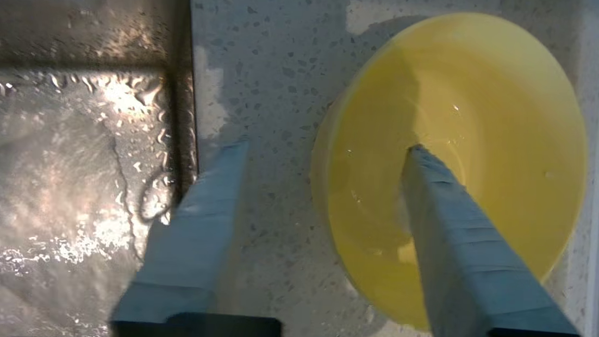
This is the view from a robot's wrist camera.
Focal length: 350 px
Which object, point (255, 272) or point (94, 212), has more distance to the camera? Point (94, 212) is the more distant one.
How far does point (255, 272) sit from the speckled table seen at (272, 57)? Approximately 105 millimeters.
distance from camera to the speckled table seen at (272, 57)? It's roughly 172 millimeters from the lens.
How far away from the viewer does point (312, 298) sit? 181 millimeters, roughly.
